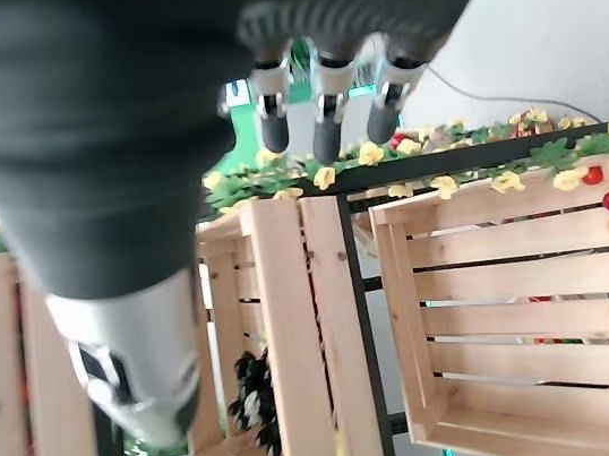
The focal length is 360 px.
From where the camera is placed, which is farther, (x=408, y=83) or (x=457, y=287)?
(x=457, y=287)

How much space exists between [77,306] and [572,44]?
1427mm

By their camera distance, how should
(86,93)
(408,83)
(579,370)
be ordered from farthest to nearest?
(579,370), (408,83), (86,93)

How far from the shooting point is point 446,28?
9.4 centimetres

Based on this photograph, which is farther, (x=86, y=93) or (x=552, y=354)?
(x=552, y=354)

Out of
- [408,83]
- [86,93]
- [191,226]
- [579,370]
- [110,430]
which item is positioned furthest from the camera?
[579,370]

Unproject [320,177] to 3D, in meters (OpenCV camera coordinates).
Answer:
(0.019, -0.061, 0.428)

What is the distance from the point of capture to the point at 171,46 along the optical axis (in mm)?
50

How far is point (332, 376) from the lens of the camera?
0.39m

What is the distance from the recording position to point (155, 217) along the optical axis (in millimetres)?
59

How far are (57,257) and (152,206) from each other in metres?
0.02

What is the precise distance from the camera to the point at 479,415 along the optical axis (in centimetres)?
70.3

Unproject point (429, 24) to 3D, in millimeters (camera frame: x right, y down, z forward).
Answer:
(30, -49, 90)

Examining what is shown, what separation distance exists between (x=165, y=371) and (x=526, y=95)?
1.50 metres

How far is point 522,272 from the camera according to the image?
0.68 m

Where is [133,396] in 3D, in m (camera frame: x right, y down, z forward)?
(-0.034, 0.034, 0.069)

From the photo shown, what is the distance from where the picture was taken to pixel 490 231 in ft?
2.34

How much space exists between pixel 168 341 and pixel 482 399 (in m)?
0.82

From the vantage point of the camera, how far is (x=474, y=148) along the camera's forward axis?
476 millimetres

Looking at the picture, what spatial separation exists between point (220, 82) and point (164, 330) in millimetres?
47

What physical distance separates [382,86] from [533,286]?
0.66 m

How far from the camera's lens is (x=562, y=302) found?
0.65 meters
